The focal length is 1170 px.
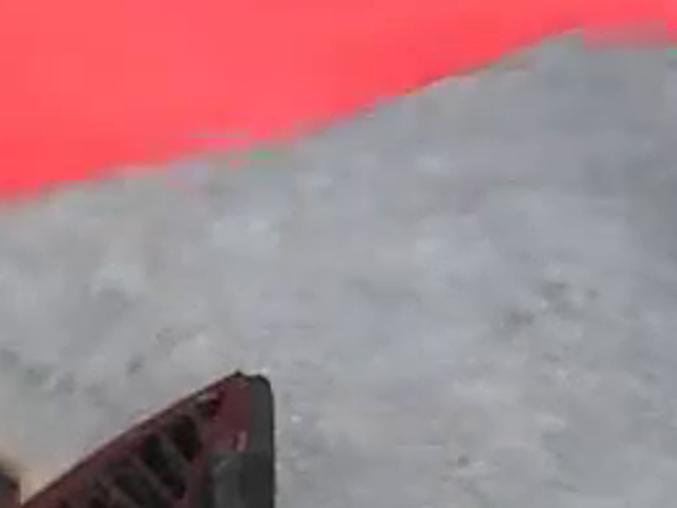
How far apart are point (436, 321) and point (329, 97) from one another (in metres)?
0.050

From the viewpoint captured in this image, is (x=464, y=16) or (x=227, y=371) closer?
(x=464, y=16)

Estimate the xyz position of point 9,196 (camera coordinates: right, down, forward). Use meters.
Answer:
(-0.061, -0.011, 0.218)

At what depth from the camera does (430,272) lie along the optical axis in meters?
0.226

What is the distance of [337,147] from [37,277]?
6.3 centimetres

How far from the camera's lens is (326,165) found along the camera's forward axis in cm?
21.7

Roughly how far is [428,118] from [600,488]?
0.294ft

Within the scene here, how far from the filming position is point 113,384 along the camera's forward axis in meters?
0.235

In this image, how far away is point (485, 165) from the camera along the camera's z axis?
0.712 feet

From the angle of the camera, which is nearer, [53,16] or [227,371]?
[53,16]

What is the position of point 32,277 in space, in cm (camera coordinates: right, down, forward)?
(-5.8, 0.4, 22.5)

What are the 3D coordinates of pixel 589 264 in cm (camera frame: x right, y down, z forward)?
(4.8, 0.2, 22.5)

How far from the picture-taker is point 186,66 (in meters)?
0.208

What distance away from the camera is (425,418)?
23.9cm

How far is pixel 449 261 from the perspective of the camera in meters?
0.225

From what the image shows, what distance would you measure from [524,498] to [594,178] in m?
0.072

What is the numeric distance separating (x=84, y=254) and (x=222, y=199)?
29mm

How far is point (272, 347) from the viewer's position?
0.232 metres

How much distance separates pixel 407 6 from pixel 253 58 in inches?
1.13

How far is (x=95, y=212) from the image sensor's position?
8.66 inches
